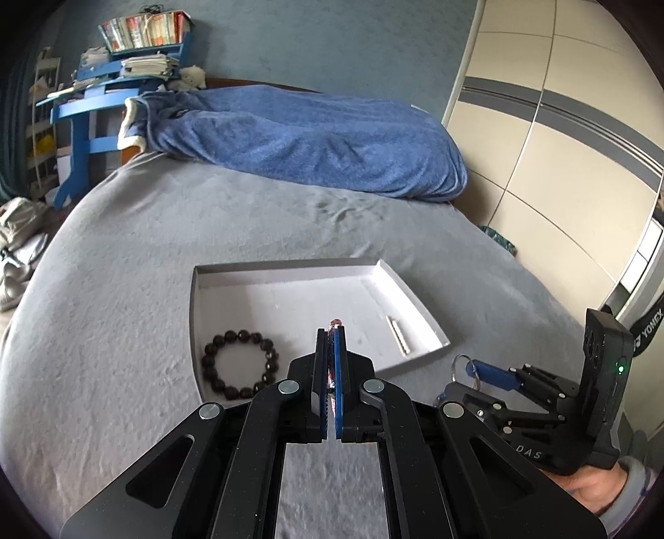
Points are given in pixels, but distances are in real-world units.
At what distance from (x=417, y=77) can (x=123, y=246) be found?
1997 millimetres

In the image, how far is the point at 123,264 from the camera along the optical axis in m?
0.289

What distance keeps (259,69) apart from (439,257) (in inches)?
58.16

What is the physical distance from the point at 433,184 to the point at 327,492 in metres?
0.992

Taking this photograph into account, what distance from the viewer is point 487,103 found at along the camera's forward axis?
4.098 ft

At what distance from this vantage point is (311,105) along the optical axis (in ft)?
2.946

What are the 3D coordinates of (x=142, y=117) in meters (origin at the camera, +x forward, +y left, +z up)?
(0.535, 0.616, 0.511)

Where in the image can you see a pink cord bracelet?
[334, 321]

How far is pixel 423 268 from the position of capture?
0.518 meters

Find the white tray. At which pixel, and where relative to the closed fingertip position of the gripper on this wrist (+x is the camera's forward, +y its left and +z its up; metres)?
[419, 307], offset (0.217, -0.125, -0.012)

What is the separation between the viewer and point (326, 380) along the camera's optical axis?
0.084 metres

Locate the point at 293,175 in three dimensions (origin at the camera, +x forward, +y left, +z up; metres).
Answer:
(0.816, 0.132, 0.337)

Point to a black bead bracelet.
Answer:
(238, 365)

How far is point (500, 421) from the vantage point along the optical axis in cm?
12.5

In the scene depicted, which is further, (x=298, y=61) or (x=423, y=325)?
(x=298, y=61)

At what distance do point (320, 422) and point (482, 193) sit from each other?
1768mm

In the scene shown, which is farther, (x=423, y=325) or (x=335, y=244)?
(x=335, y=244)

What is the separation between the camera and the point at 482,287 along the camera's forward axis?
52.2cm

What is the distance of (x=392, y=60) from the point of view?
49.71 inches

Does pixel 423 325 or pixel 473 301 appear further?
pixel 473 301
